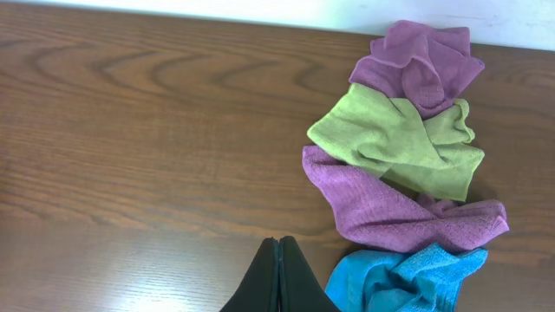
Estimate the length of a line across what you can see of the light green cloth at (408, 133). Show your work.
Physical size ≈ 23.3 cm
Edges: (334, 107), (481, 160)
Size in pixels = √((481 − 334)² + (160 − 107)²) = 156 px
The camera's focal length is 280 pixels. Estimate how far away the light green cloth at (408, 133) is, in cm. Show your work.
Depth = focal length × physical size / size in pixels = 280 × 23.3 / 156 = 41.8 cm
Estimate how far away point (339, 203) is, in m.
0.414
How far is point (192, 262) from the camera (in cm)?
41.4
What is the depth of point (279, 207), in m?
0.428
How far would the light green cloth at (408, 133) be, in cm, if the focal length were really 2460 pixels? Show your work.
Depth = focal length × physical size / size in pixels = 2460 × 23.3 / 156 = 367.4 cm
